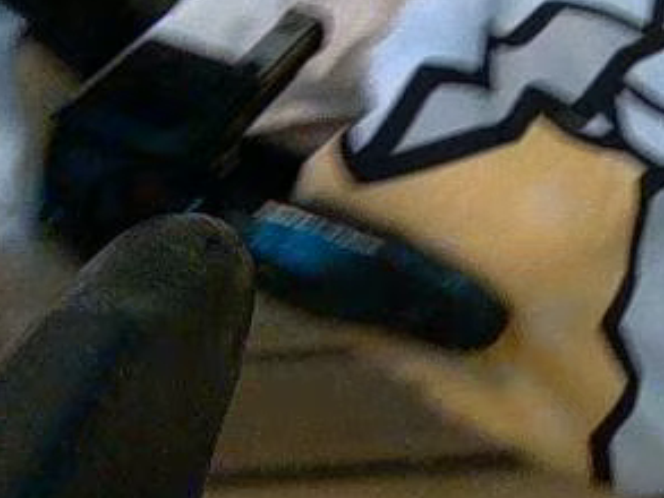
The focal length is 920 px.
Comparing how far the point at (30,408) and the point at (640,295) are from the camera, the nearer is the point at (30,408).
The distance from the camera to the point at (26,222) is 21.5 cm.
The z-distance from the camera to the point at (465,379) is 22.1 cm.
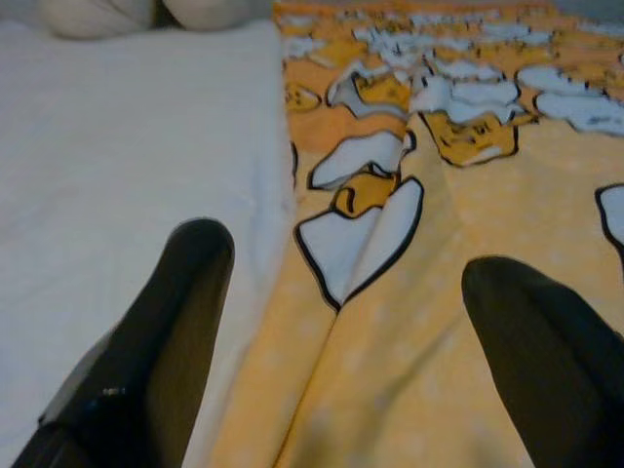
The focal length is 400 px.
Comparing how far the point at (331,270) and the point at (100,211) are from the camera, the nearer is the point at (331,270).
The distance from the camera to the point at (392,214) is 29.2 cm.
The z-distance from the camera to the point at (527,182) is 35.0 cm.
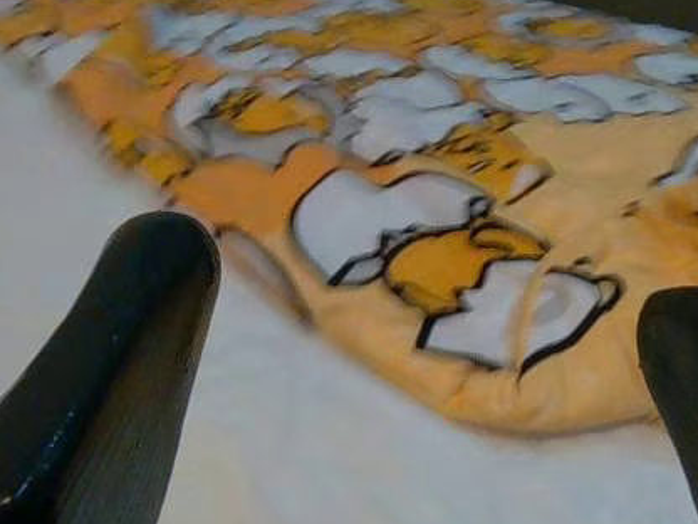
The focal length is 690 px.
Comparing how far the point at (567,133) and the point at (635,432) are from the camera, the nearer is the point at (635,432).
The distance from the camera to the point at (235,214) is 45.3 cm.
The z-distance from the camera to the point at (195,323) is 9.4 cm.
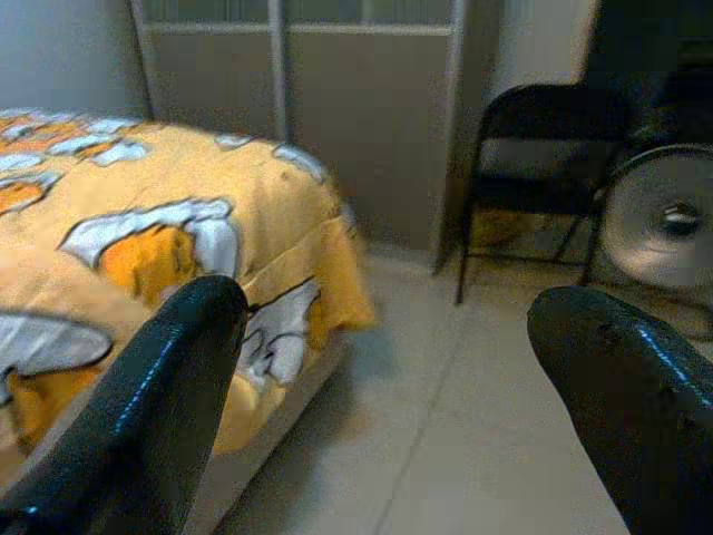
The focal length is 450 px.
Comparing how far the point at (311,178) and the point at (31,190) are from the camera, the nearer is the point at (31,190).
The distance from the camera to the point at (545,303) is 9.6 cm.
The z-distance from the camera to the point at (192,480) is 7.7 cm.
